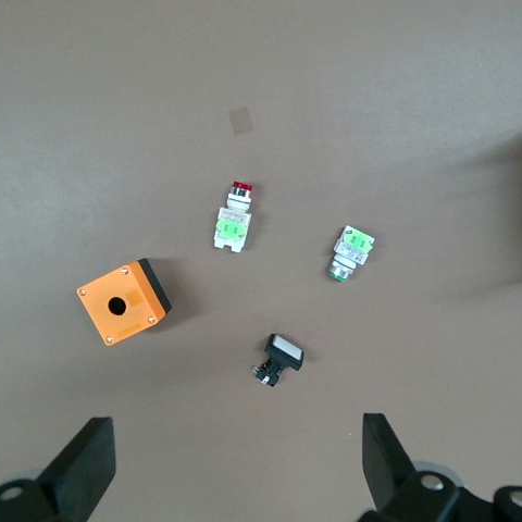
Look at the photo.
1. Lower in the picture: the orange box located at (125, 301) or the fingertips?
The fingertips.
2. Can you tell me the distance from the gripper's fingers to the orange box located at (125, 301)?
About 358 millimetres.
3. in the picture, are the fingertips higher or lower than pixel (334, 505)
Higher.
